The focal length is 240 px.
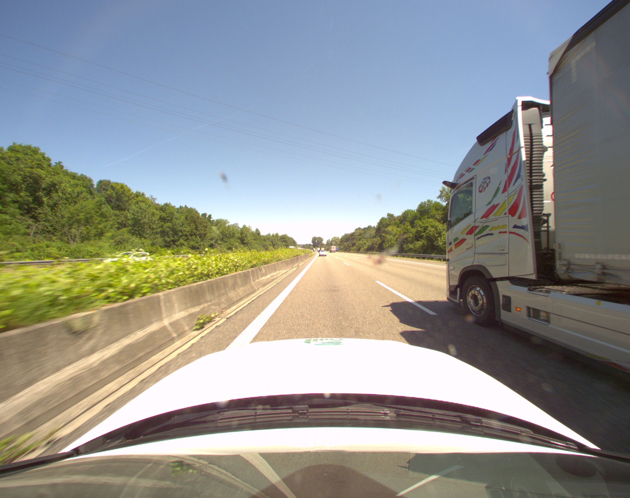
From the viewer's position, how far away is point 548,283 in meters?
3.13

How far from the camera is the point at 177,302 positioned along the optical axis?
14.9ft

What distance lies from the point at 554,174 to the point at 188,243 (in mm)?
53486

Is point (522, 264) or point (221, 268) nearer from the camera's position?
point (522, 264)

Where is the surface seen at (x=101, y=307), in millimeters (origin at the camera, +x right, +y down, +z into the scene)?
(-2732, 732, 3135)

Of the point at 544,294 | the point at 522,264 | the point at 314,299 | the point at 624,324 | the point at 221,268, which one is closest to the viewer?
the point at 624,324

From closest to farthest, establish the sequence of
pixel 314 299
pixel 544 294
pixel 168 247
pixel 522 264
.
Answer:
pixel 544 294
pixel 522 264
pixel 314 299
pixel 168 247

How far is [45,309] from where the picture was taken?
8.54 ft

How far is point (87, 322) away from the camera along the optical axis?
9.45 feet

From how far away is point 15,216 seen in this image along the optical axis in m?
34.3

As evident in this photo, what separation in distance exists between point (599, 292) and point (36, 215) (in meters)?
73.3

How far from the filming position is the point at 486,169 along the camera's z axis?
4.40 m

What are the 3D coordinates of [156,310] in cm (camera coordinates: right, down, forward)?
(-260, 99, 399)

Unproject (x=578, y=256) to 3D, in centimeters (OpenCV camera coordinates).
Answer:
(314, 9, 278)

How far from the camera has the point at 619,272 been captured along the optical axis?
2369mm

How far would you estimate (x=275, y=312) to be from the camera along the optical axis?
5.99 metres

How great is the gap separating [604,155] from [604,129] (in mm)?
628

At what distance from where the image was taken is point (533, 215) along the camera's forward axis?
335 cm

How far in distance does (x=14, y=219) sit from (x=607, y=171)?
54818 mm

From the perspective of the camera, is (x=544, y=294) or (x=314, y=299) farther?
(x=314, y=299)

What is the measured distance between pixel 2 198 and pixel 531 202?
63.6 meters

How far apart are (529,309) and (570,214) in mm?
1449

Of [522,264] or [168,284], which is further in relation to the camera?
[168,284]
